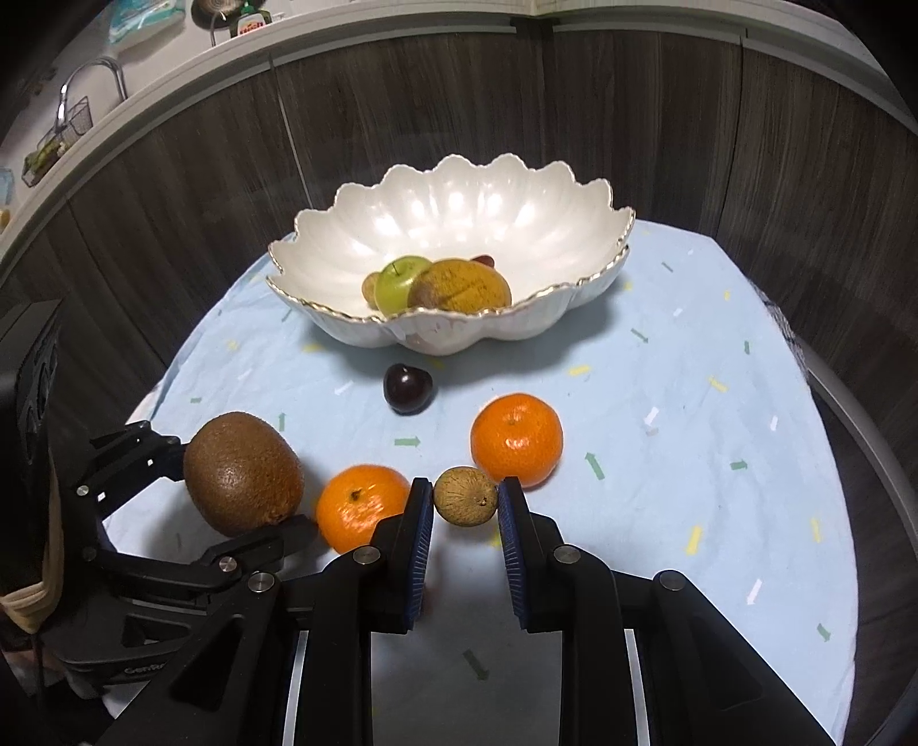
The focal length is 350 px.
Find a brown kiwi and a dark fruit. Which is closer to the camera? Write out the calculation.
Brown kiwi: pixel (244, 475), depth ≈ 11.7 cm
Dark fruit: pixel (406, 387), depth ≈ 19.6 cm
Depths: 11.7 < 19.6
Answer: brown kiwi
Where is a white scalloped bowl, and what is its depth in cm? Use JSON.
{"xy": [552, 234], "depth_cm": 29.6}
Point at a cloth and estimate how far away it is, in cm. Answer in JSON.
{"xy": [696, 462], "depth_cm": 16.1}
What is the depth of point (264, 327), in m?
0.275
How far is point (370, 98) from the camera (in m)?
0.374
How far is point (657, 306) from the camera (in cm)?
24.3
